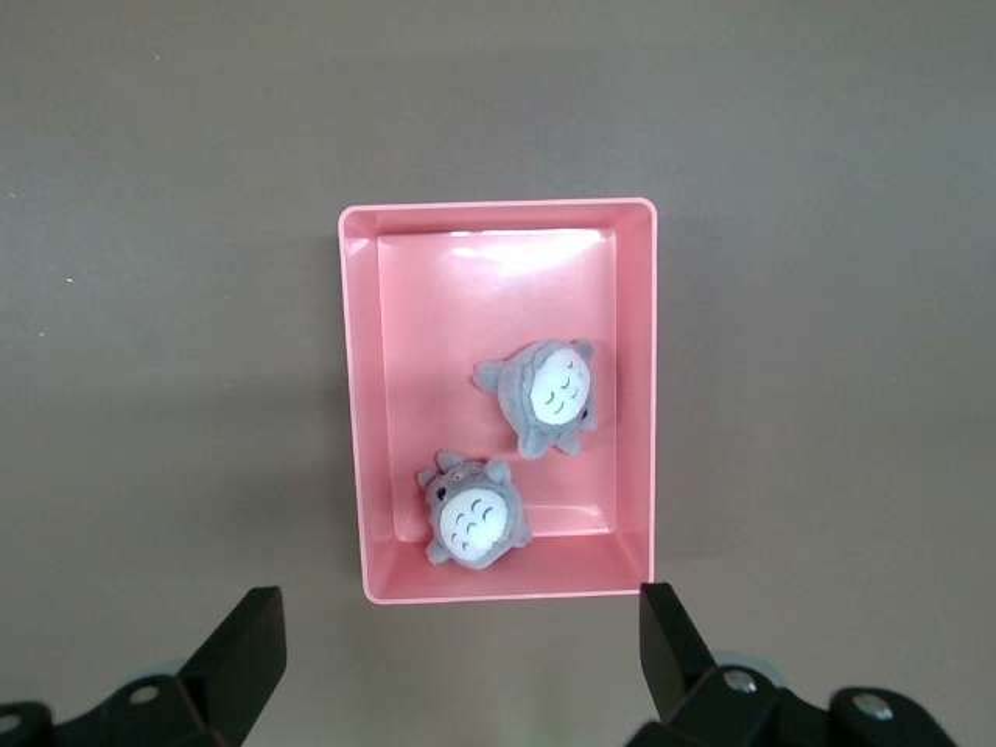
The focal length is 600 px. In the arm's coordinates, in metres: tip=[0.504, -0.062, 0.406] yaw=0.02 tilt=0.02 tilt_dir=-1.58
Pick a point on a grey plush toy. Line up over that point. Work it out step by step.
Grey plush toy: at (472, 497)
Where the gripper would land: (485, 383)
Offset right in the picture ~ -0.012 m
Offset up in the picture ~ -0.093 m
Picture right, in the arm's axes = (cos(yaw), sin(yaw)) = (cos(0.02), sin(0.02)) = (1.000, 0.020)
Picture up, in the arm's axes = (-sin(yaw), cos(yaw)) = (-0.020, 1.000)
Move = offset right * picture right + offset up * picture up = -0.012 * (1.000, 0.020) + (-0.093) * (-0.020, 1.000) = (-0.010, -0.093) m
Goal = tip + move = (0.504, -0.062) + (-0.010, -0.093) = (0.494, -0.155) m
Length of the move = sqrt((-0.010)**2 + (-0.093)**2) = 0.094 m
Lined up to begin with (within 0.02 m)? 0.094 >= 0.02, so no
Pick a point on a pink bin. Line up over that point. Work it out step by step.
Pink bin: at (452, 287)
Where the gripper would land: (485, 383)
Offset right in the picture ~ -0.030 m
Offset up in the picture ~ 0.087 m
Picture right, in the arm's axes = (cos(yaw), sin(yaw)) = (cos(0.02), sin(0.02)) = (1.000, 0.020)
Picture up, in the arm's axes = (-sin(yaw), cos(yaw)) = (-0.020, 1.000)
Move = offset right * picture right + offset up * picture up = -0.030 * (1.000, 0.020) + 0.087 * (-0.020, 1.000) = (-0.032, 0.086) m
Goal = tip + move = (0.504, -0.062) + (-0.032, 0.086) = (0.472, 0.024) m
Length of the move = sqrt((-0.032)**2 + 0.086**2) = 0.092 m
Lined up to begin with (within 0.02 m)? 0.092 >= 0.02, so no
